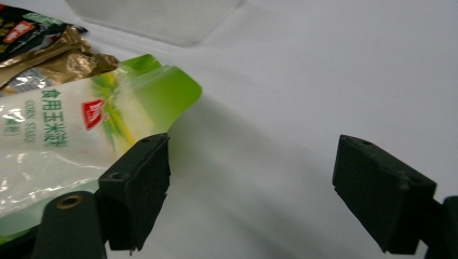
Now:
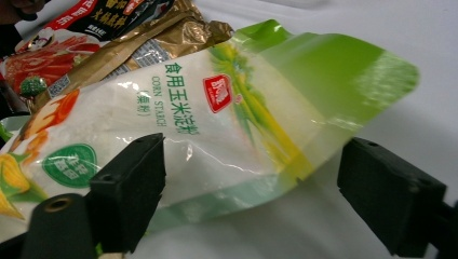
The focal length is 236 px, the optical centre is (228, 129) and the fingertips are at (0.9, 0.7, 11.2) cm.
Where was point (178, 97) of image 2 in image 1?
[53, 118]
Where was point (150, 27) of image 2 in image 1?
[33, 56]
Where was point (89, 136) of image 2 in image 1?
out of view
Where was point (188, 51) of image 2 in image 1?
[72, 79]
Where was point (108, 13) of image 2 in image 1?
out of view
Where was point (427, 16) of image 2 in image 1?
[258, 56]
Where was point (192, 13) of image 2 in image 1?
[81, 46]
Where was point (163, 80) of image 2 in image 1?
[39, 104]
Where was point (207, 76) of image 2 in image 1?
[88, 100]
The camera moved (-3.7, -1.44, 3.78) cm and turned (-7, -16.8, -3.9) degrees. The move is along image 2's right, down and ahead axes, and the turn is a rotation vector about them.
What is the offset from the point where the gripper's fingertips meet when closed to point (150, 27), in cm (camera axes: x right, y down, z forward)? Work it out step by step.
In image 1: (33, 56)
Lens distortion: small, but the parallax is too slight for a reliable depth
Depth ≈ 21.2 cm
Right of the camera ≈ -7.1 cm
Down from the camera ≈ -9.3 cm
Offset = (right, down, depth) − fingertips = (-7.1, -9.3, 21.2) − (0.9, 0.7, 11.2) = (-8.0, -10.0, 10.0) cm
Between the fingers? no
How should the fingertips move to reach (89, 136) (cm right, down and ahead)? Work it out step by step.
In image 1: out of view, so can't triangulate
Depth ≈ 11.1 cm
Right of the camera = (x − centre x) × depth ÷ focal length = (89 − 228) × 11.1 ÷ 236 = -6.5 cm
Down from the camera = (y − centre y) × depth ÷ focal length = (136 − 129) × 11.1 ÷ 236 = 0.3 cm
Offset = (right, down, depth) − fingertips = (-6.5, 0.3, 11.1) − (0.9, 0.7, 11.2) = (-7.4, -0.4, -0.1) cm
Between the fingers? no
